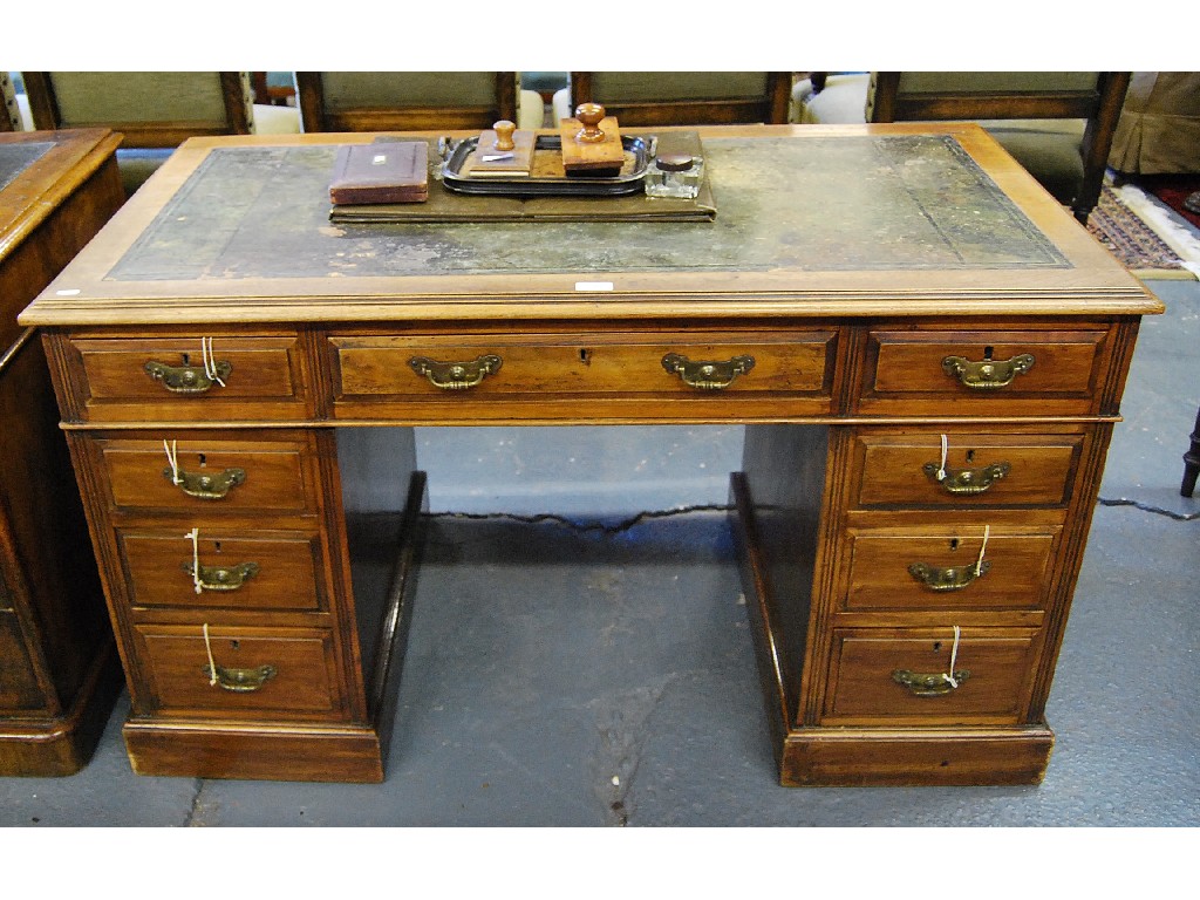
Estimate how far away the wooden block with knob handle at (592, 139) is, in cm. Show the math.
Edge pixels: (592, 103), (592, 175)
True size ~ 12.0 cm
Apparent size = 175 - 103 = 72 px
Focal length ~ 1110 px
Depth = focal length * true size / apparent size = 1110 * 12.0 / 72 = 185.0 cm
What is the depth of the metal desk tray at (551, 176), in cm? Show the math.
Edge pixels: (438, 166), (648, 166)
True size ~ 34.9 cm
Apparent size = 648 - 438 = 210 px
Depth = focal length * true size / apparent size = 1110 * 34.9 / 210 = 184.5 cm
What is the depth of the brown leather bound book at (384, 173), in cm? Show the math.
Edge pixels: (333, 175), (428, 171)
True size ~ 15.6 cm
Apparent size = sqrt((428 - 333)**2 + (175 - 171)**2) = 95 px
Depth = focal length * true size / apparent size = 1110 * 15.6 / 95 = 182.3 cm
